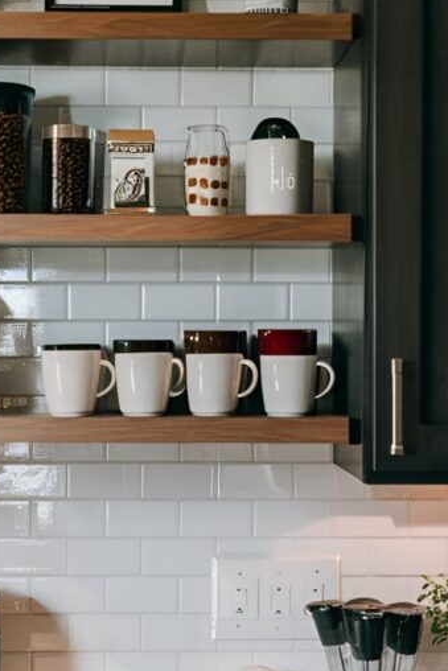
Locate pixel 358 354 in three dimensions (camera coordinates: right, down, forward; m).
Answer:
(0.22, 0.03, 2.10)

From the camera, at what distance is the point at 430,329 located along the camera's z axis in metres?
2.05

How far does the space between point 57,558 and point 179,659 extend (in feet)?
0.95

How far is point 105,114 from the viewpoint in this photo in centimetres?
236

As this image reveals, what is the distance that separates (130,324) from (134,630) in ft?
1.83

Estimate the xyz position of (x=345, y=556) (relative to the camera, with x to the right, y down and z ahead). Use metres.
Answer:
(0.22, 0.40, 2.38)

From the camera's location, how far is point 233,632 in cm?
234

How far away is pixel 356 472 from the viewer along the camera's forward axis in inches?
83.5

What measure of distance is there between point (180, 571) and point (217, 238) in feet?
2.10

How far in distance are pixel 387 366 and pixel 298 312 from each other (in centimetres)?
37

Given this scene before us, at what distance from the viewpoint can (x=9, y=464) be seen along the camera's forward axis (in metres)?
2.33

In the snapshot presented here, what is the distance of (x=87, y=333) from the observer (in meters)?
2.36

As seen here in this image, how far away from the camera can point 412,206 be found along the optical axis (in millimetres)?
2035

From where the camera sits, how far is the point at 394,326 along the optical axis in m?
2.04

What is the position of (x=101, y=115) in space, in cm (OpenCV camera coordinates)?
(-22, -40, 236)

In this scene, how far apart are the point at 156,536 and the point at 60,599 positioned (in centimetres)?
21

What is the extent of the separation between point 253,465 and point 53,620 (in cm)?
46

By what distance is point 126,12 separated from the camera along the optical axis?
2.23 m
